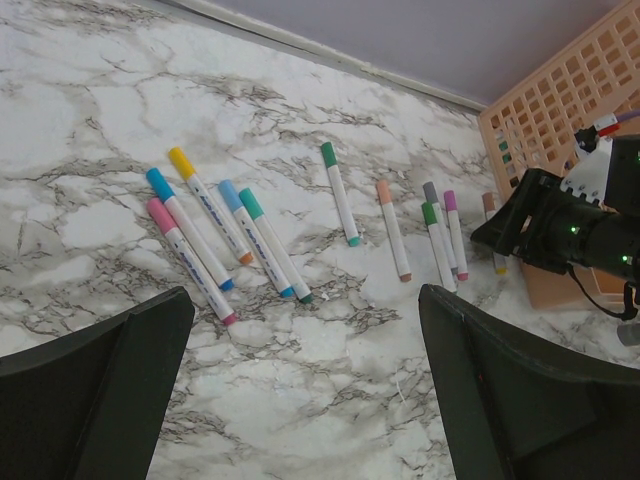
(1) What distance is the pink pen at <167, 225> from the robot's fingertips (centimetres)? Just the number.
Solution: 21.7
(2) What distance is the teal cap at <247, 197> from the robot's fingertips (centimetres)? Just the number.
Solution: 23.9
